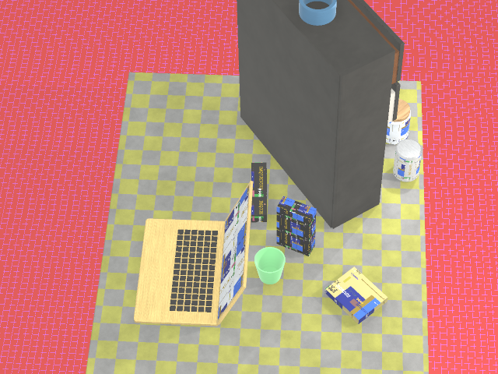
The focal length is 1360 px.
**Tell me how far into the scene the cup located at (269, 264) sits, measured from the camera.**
12.1 feet

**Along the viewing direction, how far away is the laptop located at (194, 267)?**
12.1 feet

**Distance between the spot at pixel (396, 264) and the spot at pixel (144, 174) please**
2.5 feet

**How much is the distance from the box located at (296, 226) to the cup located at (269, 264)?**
0.5 feet

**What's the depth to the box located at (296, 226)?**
11.9 feet

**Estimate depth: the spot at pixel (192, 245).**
12.2 feet

